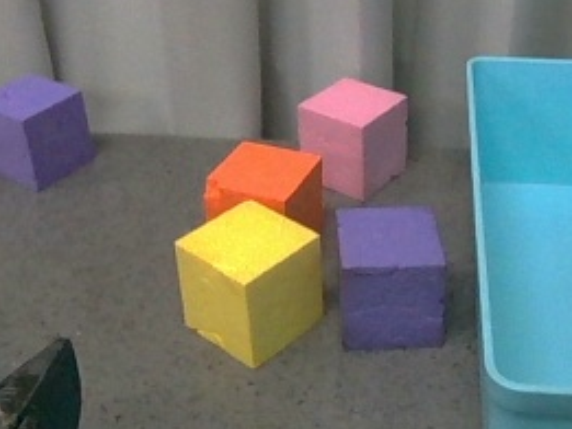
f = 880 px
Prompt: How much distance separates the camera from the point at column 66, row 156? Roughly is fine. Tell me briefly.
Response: Looks like 0.69 meters.

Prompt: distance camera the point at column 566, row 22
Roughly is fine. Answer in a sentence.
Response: The point at column 566, row 22 sits about 0.69 meters away.

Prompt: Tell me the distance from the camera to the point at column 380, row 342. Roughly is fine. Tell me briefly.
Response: About 0.50 meters from the camera.

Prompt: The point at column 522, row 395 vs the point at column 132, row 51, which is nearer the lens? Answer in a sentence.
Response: The point at column 522, row 395 is in front.

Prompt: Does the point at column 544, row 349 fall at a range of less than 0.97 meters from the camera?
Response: Yes

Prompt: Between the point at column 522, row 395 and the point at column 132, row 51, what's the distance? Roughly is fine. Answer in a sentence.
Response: I'd say 0.48 meters.

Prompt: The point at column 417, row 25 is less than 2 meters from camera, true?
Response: Yes

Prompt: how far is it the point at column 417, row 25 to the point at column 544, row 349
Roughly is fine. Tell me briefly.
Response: Straight line: 0.31 meters.

